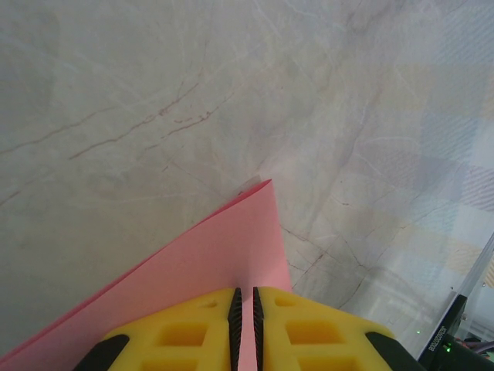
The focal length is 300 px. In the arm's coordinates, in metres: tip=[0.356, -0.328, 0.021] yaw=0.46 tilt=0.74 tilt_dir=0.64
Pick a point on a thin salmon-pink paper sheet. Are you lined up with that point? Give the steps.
Thin salmon-pink paper sheet: at (234, 249)
Going straight down, the gripper lands at: (239, 296)
Offset right in the picture: about -0.002 m
Offset up in the picture: about 0.018 m
Picture right, in the arm's axes = (cos(yaw), sin(yaw)) = (cos(0.46), sin(0.46)) = (0.896, 0.444)
Picture up, in the arm's axes = (-sin(yaw), cos(yaw)) = (-0.444, 0.896)
Move = offset right * picture right + offset up * picture up = -0.002 * (0.896, 0.444) + 0.018 * (-0.444, 0.896) = (-0.010, 0.015) m
New position = tip + move = (0.356, -0.328) + (-0.010, 0.015) = (0.346, -0.313) m
Length of the move = sqrt((-0.010)^2 + 0.015^2) = 0.018 m
Lined up (within 0.02 m)? 0.018 < 0.02, so yes
